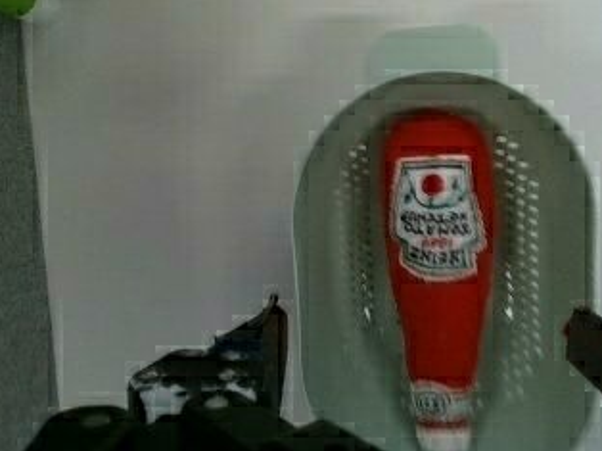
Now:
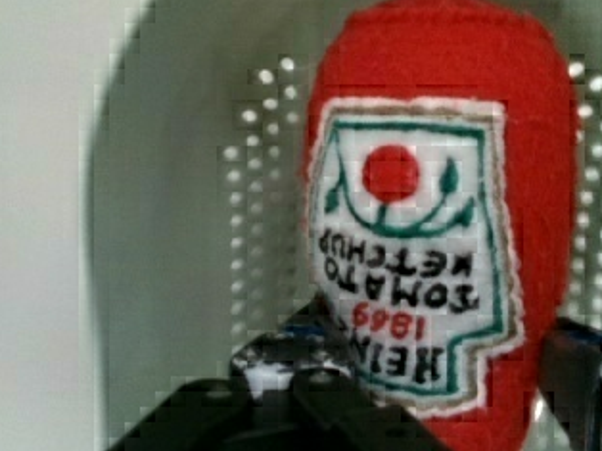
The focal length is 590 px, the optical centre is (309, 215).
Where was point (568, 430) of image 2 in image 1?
on the gripper
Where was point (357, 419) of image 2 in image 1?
on the gripper
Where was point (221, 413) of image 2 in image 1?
on the gripper
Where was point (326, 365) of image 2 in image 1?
on the gripper
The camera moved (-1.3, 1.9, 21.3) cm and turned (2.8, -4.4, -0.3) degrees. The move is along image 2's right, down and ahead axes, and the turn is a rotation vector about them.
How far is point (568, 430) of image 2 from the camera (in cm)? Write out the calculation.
Same point in image 1: it moves with the camera, so can't triangulate
Estimated depth ≈ 13.4 cm
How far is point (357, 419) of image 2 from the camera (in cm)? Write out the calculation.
Same point in image 1: it moves with the camera, so can't triangulate
Estimated depth ≈ 8.8 cm
